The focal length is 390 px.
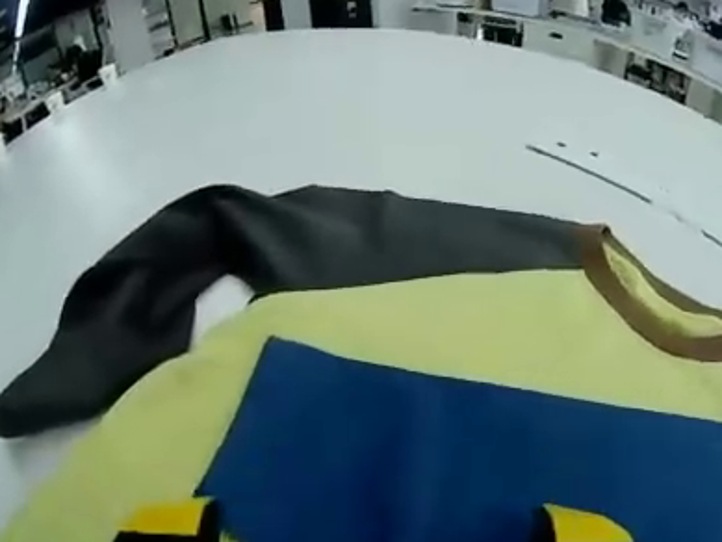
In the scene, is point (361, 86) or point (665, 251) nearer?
point (665, 251)

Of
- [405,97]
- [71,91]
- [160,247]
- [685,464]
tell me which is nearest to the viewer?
[685,464]

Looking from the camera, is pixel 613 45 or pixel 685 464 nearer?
pixel 685 464

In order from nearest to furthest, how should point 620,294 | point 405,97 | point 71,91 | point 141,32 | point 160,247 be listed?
point 620,294 < point 160,247 < point 405,97 < point 71,91 < point 141,32

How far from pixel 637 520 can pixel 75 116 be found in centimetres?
122.6

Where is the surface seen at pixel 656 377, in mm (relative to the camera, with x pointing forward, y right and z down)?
(142, 140, 45)

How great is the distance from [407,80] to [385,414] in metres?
0.493

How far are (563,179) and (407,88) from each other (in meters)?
0.272

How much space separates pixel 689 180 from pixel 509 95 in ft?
0.826

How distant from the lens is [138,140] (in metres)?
0.451

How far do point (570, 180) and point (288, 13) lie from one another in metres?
2.948

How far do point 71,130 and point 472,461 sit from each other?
92.9 cm

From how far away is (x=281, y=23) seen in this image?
2.613 meters

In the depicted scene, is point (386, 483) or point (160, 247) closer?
point (386, 483)

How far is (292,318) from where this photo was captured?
18.4cm

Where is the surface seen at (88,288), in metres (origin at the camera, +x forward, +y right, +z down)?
(0.183, -0.154, 0.004)

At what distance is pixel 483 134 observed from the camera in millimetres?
350

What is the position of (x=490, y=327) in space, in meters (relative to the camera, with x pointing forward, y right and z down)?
(0.172, 0.060, 0.025)

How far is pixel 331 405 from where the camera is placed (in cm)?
14.5

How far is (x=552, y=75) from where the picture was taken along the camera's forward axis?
58.0cm

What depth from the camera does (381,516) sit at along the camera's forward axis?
0.112 meters

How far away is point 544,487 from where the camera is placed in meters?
0.112

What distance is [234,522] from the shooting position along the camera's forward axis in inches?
4.42
